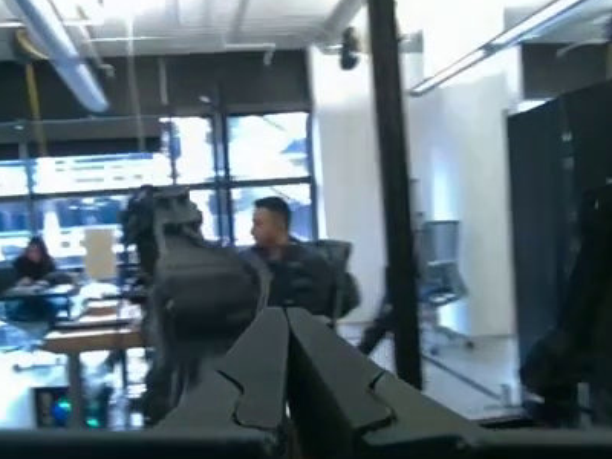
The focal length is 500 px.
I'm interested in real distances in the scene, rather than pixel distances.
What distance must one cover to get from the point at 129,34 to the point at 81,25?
396 millimetres

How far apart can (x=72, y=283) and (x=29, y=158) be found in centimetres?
136.6

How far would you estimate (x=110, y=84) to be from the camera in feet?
14.035

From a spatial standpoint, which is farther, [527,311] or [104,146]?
[104,146]

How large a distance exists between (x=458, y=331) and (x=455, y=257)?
23.44 inches

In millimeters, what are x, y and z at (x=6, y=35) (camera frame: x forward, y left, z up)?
(3872, 2489, 1621)

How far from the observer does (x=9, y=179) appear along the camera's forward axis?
13.154 feet

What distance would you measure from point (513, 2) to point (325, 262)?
280.4 centimetres

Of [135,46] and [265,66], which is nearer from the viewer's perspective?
[135,46]

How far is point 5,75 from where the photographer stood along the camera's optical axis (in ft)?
13.447

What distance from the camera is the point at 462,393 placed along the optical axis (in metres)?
3.244

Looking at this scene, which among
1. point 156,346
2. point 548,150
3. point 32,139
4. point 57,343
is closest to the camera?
point 156,346

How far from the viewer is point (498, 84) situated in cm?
394.6

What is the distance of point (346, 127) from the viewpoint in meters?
4.297

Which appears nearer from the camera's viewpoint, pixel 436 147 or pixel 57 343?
pixel 57 343

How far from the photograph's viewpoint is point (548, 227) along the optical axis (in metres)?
2.831

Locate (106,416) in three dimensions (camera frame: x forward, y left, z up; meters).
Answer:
(2.312, 0.987, -0.928)

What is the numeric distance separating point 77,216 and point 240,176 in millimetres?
1466

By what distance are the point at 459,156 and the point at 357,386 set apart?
167.07 inches

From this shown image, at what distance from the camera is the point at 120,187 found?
4183 millimetres

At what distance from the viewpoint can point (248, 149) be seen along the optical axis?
4.346 meters

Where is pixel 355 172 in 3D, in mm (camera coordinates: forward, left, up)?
(4236, -396, 475)

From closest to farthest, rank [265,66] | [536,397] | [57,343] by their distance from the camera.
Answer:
[536,397], [57,343], [265,66]
